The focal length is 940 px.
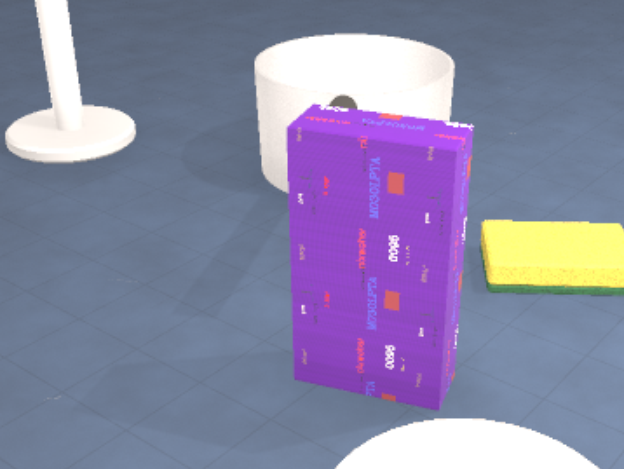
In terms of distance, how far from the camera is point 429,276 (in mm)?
494

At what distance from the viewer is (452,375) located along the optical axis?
1.818 feet

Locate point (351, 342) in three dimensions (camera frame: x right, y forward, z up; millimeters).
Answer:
(23, 533, -62)

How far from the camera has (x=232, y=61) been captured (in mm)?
1122

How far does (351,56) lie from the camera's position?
0.886 meters

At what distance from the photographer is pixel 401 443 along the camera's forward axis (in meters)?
0.477

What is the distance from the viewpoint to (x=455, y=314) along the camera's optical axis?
531 mm

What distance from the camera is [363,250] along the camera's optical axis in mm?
502

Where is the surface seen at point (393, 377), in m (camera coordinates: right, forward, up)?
(0.047, 0.533, -0.082)

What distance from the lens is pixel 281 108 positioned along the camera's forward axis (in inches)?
30.05

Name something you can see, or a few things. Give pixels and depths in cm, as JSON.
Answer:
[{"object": "box", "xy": [377, 250], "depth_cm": 49.9}, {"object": "sponge", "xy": [558, 258], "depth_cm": 64.0}]
